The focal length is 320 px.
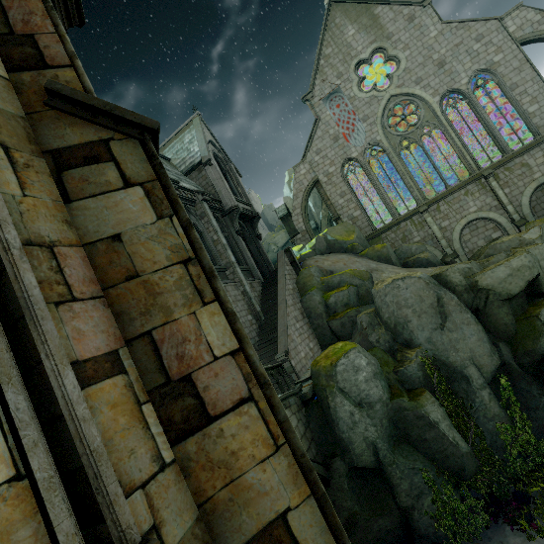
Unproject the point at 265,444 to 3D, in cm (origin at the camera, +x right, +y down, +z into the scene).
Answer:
(-6, 145, 259)

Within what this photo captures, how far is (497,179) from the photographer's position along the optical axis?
24958mm

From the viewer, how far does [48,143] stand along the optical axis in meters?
2.83

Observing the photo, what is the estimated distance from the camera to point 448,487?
10474mm

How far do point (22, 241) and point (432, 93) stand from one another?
104ft

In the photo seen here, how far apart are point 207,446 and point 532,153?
30.8m

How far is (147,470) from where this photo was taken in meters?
2.11

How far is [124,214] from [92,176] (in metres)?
0.45

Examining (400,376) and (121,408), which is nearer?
(121,408)

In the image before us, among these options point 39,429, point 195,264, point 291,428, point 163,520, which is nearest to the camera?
point 39,429

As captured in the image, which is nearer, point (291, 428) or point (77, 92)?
point (291, 428)

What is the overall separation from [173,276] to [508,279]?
14312 millimetres

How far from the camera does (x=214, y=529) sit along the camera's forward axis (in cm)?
227

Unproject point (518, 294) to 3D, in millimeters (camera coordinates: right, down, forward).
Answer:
(10104, 945, 13360)

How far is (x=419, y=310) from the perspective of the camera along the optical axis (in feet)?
43.2

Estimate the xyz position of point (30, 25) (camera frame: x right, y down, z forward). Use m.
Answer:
(-2.41, -2.45, 3.17)

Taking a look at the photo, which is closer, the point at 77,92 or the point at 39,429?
the point at 39,429

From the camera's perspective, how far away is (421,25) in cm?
2684

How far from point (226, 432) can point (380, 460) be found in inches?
412

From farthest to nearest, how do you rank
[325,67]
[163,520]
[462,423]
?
[325,67] → [462,423] → [163,520]

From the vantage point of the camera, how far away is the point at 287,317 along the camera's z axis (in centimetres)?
1687

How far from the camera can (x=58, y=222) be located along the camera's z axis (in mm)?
2554

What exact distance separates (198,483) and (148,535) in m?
0.49
